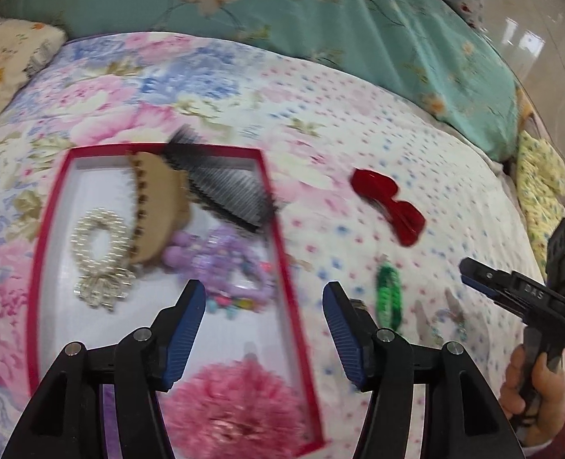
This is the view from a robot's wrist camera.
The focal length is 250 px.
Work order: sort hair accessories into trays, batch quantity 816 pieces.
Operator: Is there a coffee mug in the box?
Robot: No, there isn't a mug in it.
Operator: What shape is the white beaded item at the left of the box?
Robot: A ring
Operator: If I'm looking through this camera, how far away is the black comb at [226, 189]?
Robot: Looks like 23.5 centimetres.
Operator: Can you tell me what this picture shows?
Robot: A black gripper hovers over a floral cloth with a shallow box of hair accessories and a few loose items beside it, while a hand holds another black tool at the right.
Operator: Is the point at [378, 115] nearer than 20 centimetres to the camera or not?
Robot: no
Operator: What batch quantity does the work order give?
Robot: The batch quantity is 816 pieces.
